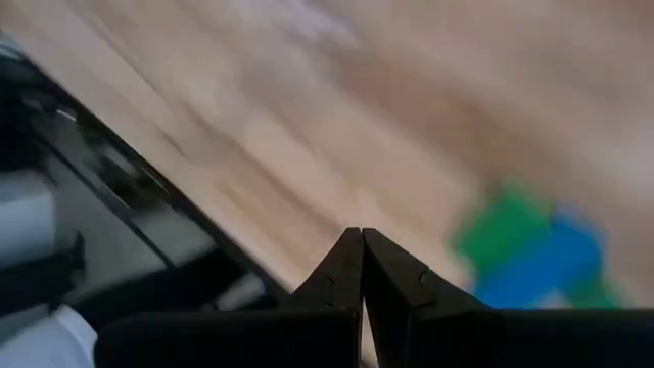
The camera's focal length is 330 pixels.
- Pick the nearer of the point at (204, 324) and the point at (580, 127). Answer in a sentence.
- Between the point at (204, 324) and the point at (580, 127), the one closer to the camera is the point at (204, 324).
- Need to know if the point at (554, 92) is further from the camera than the point at (372, 113).
- no
- Who's closer to the camera, the point at (320, 257) or the point at (434, 202)? Answer in a sentence.
- The point at (320, 257) and the point at (434, 202) differ in depth, and the closer of them is the point at (434, 202).
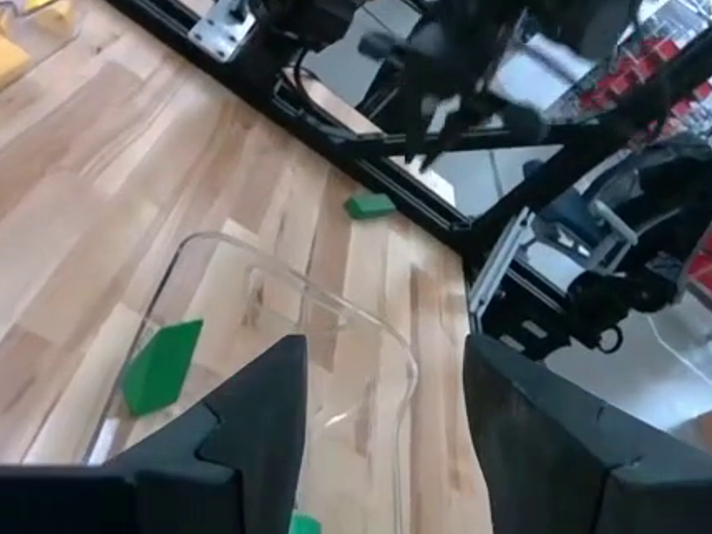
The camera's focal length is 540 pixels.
- Pick the nearer of the point at (191, 266) and the point at (402, 355). Answer in a sentence.
- Between the point at (191, 266) and the point at (402, 355), the one closer to the camera is the point at (191, 266).
- Need to know if the point at (45, 138) is further from the camera than the point at (606, 136).
- no
- Who's closer to the camera, the point at (492, 226) or the point at (213, 310)? Answer in a sentence.
- The point at (492, 226) and the point at (213, 310) differ in depth, and the closer of them is the point at (213, 310).
